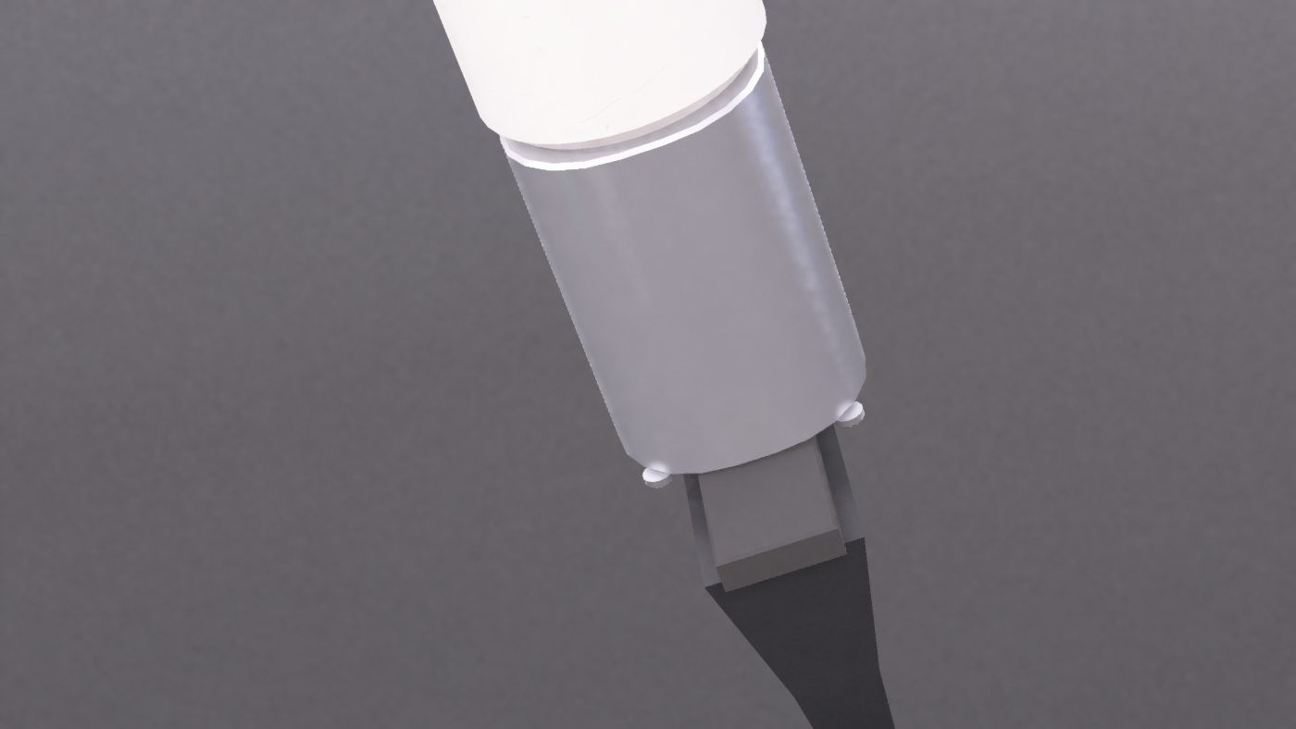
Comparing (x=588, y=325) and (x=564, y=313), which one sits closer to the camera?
(x=588, y=325)

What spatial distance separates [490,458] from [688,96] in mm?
770

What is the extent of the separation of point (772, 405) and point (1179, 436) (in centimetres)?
77.2

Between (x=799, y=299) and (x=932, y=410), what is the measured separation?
786 mm

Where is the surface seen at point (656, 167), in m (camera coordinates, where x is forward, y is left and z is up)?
(0.395, -0.001, 0.028)

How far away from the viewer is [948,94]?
5.317ft

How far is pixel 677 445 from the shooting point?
0.42 meters

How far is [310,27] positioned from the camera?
178.2cm

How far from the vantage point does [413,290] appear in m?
1.34

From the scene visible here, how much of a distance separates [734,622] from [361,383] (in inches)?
32.33

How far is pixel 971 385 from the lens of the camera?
1.22m

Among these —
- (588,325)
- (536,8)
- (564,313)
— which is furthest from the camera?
(564,313)

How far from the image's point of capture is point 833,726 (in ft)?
1.49

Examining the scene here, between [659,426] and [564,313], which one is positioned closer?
[659,426]

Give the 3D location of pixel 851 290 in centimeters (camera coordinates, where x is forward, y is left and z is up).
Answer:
(132.7, -9.6, 3.5)

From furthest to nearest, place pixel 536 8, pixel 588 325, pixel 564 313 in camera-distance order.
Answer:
pixel 564 313 → pixel 588 325 → pixel 536 8

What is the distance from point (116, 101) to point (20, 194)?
17.0cm

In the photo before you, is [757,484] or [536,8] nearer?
[536,8]

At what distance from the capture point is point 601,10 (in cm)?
38.1

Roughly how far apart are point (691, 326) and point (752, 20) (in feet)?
0.15

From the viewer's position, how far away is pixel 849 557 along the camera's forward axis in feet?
1.36

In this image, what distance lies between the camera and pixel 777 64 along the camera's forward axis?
5.530 feet

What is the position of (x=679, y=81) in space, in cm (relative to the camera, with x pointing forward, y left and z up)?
(39.0, -0.4, 3.9)
